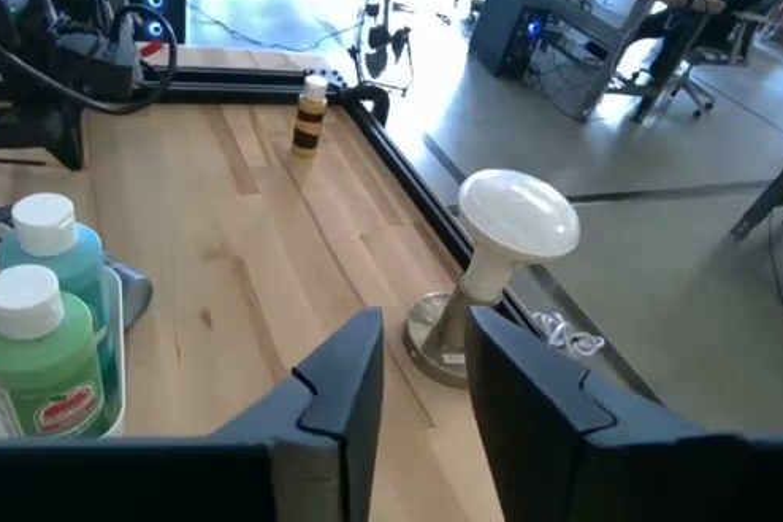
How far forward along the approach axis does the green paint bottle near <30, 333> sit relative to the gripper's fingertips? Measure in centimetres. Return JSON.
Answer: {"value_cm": 10.3}
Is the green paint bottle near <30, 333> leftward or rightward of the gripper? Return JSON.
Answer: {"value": "left"}
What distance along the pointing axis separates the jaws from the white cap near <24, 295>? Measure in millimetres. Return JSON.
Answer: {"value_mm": 104}
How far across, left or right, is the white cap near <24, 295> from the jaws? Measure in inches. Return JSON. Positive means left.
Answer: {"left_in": 6.6}
